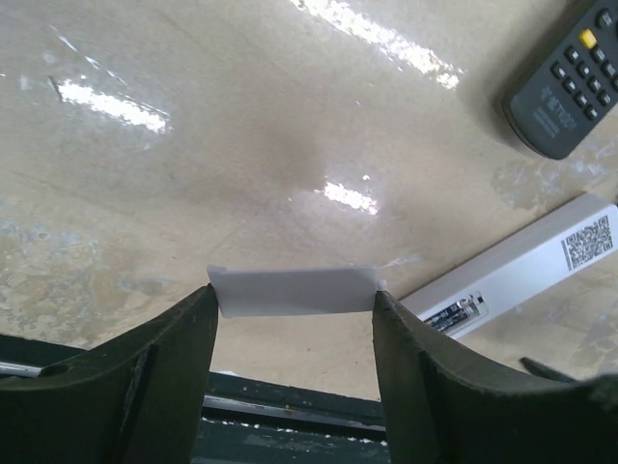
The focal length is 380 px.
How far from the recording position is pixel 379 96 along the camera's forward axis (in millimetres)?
178

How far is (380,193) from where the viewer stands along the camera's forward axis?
0.202m

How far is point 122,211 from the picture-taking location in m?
0.185

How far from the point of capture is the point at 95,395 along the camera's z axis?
0.063 meters

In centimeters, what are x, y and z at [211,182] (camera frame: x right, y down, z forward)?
(-5.1, -2.6, 18.5)

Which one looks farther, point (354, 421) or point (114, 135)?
point (354, 421)

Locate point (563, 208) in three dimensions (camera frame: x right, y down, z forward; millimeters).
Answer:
(148, -16, 222)

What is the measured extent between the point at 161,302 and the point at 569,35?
0.235 m

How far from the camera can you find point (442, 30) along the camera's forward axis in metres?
0.169

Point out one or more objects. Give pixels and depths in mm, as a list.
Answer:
- white cover [294, 291]: 140 mm

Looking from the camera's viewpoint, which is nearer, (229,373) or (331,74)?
(331,74)

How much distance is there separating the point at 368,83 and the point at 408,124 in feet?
0.096

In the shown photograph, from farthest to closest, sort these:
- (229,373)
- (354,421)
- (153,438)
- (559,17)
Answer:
(354,421), (229,373), (559,17), (153,438)

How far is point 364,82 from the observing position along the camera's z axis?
6.85 inches

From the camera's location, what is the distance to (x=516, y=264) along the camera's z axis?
213 mm

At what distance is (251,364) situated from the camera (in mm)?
246

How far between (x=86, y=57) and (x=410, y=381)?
17.1 centimetres

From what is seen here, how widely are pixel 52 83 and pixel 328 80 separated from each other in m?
0.117
